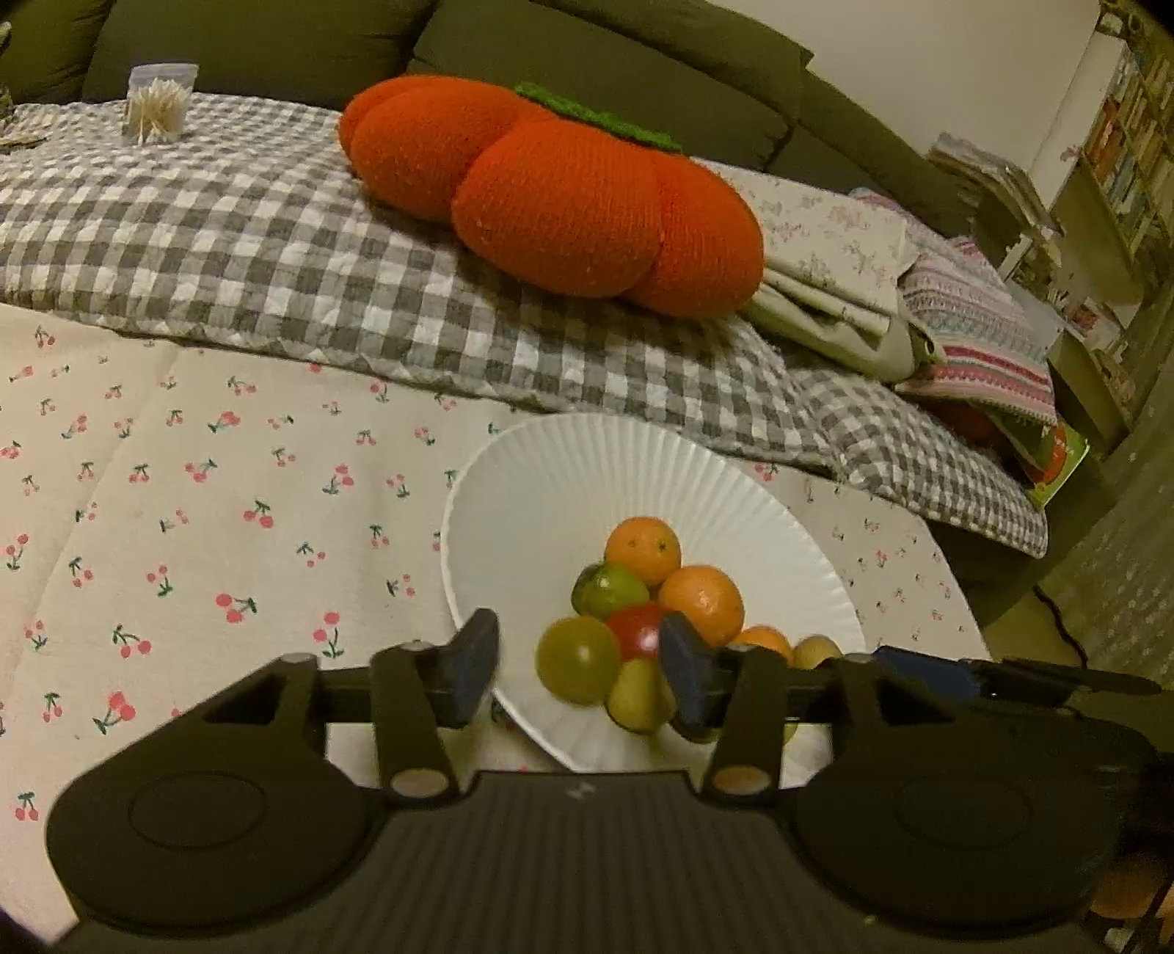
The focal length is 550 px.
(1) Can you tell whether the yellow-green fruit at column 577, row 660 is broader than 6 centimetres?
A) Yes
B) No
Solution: B) No
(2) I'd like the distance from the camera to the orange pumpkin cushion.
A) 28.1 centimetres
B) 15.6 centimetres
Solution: A) 28.1 centimetres
